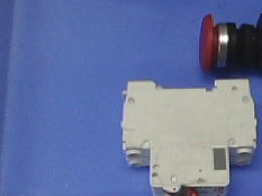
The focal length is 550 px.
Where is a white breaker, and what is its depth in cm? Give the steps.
Pixel: (190, 135)
Edge pixels: (123, 142), (256, 139)
Span in pixels = sqrt((256 - 123)^2 + (142 - 139)^2) = 133 px
True span ≈ 7.5 cm
Depth = focal length * true span / span in pixels = 550 * 7.5 / 133 = 31.0 cm
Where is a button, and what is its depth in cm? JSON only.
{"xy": [261, 43], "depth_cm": 34.2}
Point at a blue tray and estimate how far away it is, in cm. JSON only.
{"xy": [38, 69], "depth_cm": 37.1}
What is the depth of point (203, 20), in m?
0.352
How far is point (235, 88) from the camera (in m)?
0.324
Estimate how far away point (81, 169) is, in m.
0.342
